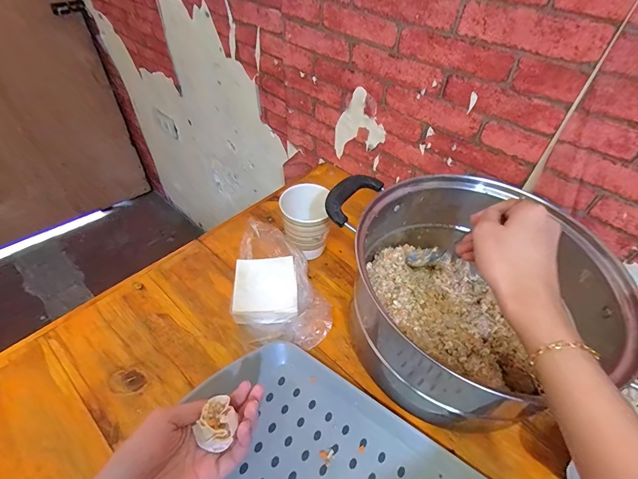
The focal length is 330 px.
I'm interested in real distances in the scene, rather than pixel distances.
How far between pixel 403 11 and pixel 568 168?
0.27 meters

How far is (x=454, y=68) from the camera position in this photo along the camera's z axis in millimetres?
410

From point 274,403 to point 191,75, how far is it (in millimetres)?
851

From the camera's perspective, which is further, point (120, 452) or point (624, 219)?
point (624, 219)

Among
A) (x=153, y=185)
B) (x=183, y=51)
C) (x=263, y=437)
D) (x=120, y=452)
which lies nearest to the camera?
(x=120, y=452)

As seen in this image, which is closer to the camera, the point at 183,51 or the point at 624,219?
the point at 624,219

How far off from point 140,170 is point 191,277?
1.31m

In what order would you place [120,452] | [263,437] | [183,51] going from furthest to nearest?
[183,51] → [263,437] → [120,452]

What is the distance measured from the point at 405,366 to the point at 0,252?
163.5cm

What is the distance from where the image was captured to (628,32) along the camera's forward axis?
0.30 meters

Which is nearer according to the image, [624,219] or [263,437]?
[263,437]

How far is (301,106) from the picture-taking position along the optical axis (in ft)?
2.06

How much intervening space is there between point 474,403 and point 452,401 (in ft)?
0.06

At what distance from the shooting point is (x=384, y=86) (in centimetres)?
48.5

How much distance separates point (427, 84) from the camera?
444mm

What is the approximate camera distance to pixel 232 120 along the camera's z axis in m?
0.84

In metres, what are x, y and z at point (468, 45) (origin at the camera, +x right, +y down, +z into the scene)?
(0.175, -0.227, 0.388)

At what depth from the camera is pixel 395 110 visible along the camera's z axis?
0.50 meters

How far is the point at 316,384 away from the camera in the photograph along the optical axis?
0.37 meters

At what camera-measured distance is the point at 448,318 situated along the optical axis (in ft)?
1.31

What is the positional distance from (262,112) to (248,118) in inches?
3.73

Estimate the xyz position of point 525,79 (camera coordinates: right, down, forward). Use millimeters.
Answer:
(230, -178, 369)

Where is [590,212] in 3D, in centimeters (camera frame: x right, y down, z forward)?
(32.6, -3.3, 39.8)
